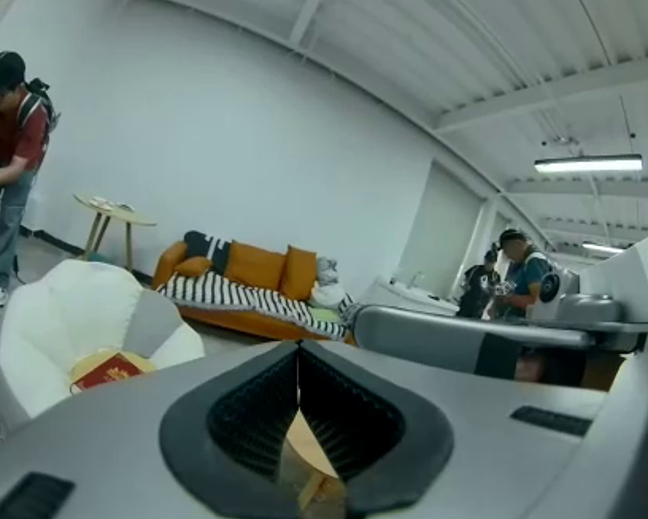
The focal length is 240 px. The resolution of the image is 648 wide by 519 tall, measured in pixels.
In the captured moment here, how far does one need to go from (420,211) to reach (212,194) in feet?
8.123

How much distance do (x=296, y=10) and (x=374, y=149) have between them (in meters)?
1.645

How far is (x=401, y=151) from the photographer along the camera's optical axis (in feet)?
8.662

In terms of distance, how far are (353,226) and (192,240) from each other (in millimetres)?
1640

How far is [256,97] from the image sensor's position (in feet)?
6.327

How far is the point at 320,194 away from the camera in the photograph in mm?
2387

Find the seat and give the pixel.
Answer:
(61,303)

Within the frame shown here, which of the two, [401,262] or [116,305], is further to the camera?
[401,262]

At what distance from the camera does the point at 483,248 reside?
357.8 centimetres

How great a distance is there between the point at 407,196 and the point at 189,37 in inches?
117.48

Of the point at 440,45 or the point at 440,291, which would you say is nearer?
the point at 440,45

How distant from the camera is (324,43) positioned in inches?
72.36

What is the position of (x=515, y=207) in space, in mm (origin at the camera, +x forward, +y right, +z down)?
(3692, 3441, -812)

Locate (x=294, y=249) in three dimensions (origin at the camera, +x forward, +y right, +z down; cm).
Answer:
(225.2, -27.5, -8.6)

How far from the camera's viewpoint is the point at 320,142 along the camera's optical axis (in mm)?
2262

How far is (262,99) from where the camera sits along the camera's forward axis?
6.413 ft

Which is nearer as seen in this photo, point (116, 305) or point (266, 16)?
point (116, 305)

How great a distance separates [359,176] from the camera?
2508mm
